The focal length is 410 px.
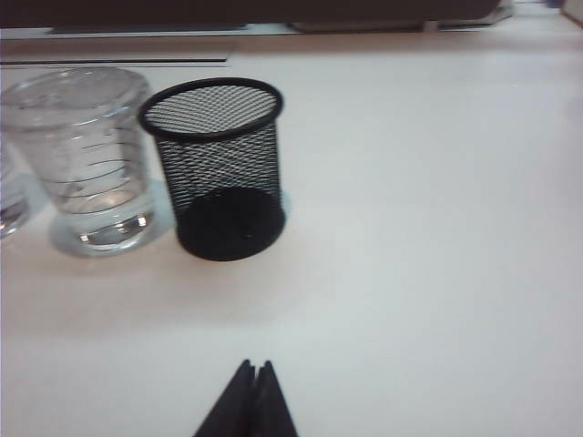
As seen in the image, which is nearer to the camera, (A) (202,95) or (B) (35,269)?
(A) (202,95)

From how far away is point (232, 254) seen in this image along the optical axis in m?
0.287

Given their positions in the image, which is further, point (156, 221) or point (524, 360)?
point (156, 221)

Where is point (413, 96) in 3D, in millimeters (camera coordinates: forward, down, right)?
(498, -145, 140)

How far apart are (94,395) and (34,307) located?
85 mm

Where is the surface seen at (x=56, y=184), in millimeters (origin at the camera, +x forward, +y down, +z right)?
(256, -20, -148)

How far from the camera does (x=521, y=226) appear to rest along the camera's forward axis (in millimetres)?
308

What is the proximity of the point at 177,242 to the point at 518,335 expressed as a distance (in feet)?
0.754

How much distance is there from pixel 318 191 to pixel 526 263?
0.533 feet

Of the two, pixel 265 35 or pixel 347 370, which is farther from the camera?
pixel 265 35

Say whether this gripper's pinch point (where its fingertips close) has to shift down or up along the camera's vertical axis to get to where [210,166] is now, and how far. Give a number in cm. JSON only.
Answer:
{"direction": "up", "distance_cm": 6.8}

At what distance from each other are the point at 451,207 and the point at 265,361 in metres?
0.193

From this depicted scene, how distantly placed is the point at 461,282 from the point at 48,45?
2.525ft

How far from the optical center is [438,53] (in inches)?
24.20

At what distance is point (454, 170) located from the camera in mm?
368

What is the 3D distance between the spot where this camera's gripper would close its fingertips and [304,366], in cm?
13.6

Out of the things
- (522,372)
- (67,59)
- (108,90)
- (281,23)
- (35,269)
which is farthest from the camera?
(281,23)

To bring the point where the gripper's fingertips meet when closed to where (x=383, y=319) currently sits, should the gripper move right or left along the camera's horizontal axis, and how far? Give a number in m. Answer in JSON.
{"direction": "right", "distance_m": 0.061}

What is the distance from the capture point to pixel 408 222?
1.032 ft

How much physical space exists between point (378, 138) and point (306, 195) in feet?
0.396

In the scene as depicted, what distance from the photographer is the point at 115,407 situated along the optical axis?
0.688 feet

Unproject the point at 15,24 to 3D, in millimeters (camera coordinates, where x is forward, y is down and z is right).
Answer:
(734, -344, -500)

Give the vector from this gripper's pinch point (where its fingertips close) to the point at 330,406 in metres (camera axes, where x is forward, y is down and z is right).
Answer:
(0.111, 0.057, 0.026)

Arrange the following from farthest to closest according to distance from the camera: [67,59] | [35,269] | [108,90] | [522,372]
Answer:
[67,59], [35,269], [108,90], [522,372]

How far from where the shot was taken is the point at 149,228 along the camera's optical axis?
0.311 metres

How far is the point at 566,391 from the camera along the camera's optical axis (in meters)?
0.209

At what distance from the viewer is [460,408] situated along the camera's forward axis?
0.204m
